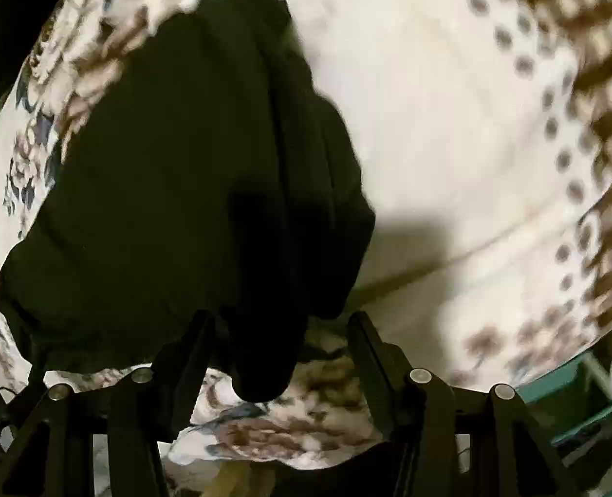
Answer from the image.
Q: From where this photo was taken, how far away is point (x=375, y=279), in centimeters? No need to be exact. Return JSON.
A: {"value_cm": 16}
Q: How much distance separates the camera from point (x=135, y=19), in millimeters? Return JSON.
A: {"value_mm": 148}
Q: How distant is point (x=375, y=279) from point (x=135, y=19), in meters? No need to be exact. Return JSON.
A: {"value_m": 0.25}
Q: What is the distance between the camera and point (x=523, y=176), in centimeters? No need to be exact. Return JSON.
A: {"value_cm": 12}
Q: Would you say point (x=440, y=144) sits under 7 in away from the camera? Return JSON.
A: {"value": true}
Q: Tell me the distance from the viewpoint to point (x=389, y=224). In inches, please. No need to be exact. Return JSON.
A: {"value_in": 6}
